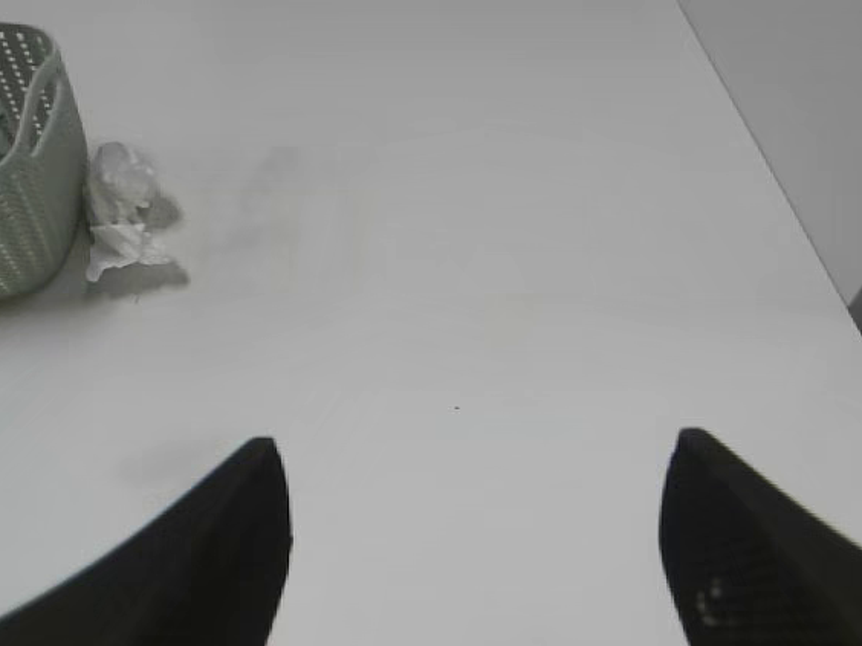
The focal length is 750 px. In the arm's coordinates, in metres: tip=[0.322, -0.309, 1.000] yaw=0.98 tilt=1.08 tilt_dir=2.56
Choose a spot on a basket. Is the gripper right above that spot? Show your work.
Basket: pixel (23, 184)
Spot straight below the gripper: below the image
Offset right in the image ≈ -0.218 m
Offset up in the image ≈ 0.235 m
Image right, in the arm's axes = (cos(yaw), sin(yaw)) = (cos(0.98), sin(0.98)) = (0.557, 0.830)
Image up, in the arm's axes = (-sin(yaw), cos(yaw)) = (-0.830, 0.557)
Move = offset right * image right + offset up * image up = -0.218 * (0.557, 0.830) + 0.235 * (-0.830, 0.557) = (-0.316, -0.050) m
Target = tip + move = (0.322, -0.309) + (-0.316, -0.050) = (0.006, -0.359) m
Length of the move = sqrt((-0.316)^2 + (-0.050)^2) = 0.320 m
Lined up (within 0.02 m)? 0.320 >= 0.02, so no
